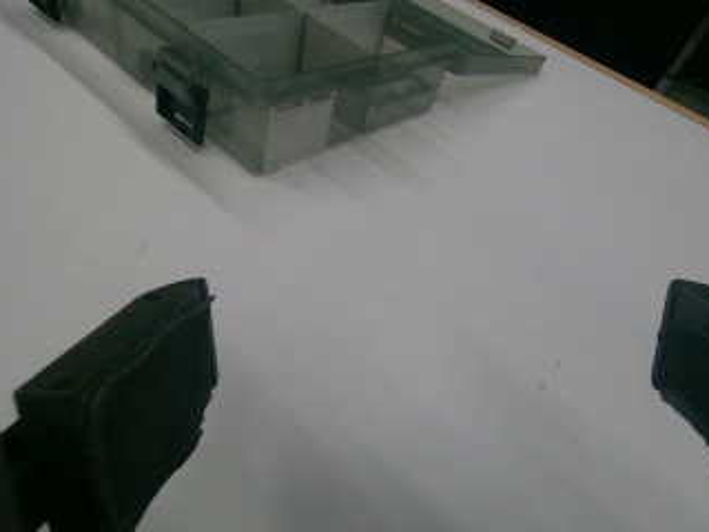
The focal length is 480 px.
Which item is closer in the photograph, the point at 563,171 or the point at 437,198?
the point at 437,198

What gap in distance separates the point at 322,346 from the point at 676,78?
1717 mm

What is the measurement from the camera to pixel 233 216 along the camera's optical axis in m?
0.182

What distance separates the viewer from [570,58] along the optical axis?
408 millimetres

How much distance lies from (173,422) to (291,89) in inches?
5.28

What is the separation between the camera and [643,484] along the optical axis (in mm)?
140

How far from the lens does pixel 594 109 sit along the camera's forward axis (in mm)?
337

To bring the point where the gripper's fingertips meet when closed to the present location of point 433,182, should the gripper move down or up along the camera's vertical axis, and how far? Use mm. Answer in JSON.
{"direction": "up", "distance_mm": 45}

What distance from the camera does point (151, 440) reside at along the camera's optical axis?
6.9 centimetres

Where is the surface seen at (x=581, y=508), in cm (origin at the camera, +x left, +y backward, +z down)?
(-6.4, -13.1, 6.9)

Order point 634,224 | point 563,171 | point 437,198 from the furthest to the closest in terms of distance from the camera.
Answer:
point 563,171
point 634,224
point 437,198

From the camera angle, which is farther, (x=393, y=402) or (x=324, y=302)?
(x=324, y=302)

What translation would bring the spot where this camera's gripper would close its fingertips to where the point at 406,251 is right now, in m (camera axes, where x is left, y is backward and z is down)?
(-0.003, -0.077, -0.012)

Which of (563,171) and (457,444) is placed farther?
(563,171)

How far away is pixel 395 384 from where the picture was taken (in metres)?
0.147

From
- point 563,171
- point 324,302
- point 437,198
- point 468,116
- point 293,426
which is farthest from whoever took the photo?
point 468,116

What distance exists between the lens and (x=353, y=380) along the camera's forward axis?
0.477 ft

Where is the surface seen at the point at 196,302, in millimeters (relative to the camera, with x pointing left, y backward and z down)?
(26, -82, 6)

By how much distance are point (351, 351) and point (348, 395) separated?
16 millimetres

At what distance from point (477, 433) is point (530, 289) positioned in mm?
70

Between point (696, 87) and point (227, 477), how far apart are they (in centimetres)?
184.8

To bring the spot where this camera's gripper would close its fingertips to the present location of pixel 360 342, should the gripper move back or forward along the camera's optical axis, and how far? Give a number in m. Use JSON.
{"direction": "forward", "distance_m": 0.044}

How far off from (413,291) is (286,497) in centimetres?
8.3

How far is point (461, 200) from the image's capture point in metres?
0.219

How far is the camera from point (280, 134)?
0.189 m

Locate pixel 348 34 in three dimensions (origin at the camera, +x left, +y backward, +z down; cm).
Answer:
(0.3, -25.3, -12.2)

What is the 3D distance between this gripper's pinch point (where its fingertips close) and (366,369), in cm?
4.7
